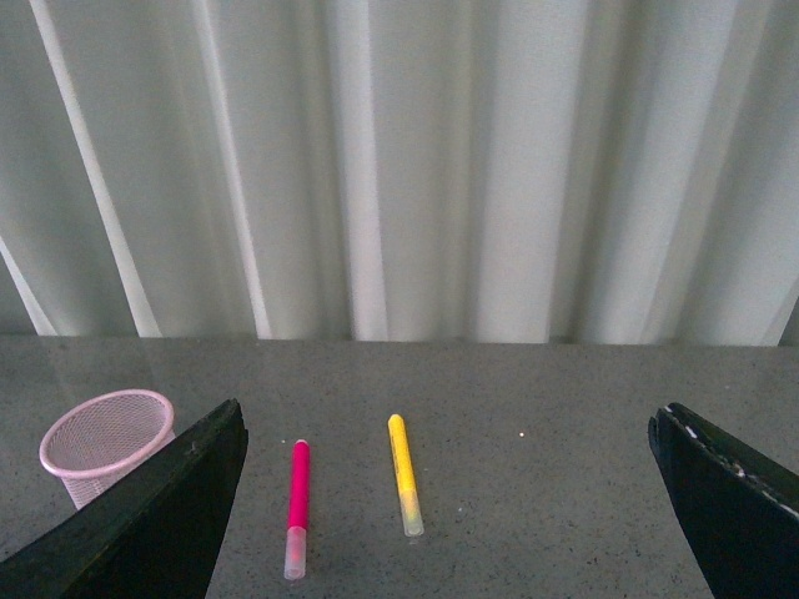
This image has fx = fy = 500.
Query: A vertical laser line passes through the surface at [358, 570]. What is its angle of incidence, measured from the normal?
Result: 0°
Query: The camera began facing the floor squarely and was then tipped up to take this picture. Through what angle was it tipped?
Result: 62°
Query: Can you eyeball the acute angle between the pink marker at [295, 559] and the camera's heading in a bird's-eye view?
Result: 7°
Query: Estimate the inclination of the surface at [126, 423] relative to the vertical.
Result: 34°
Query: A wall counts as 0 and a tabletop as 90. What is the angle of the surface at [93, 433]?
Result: 35°
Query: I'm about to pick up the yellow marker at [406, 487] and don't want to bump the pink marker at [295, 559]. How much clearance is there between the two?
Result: 3in
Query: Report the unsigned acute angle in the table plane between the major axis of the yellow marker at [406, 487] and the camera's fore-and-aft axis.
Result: 7°
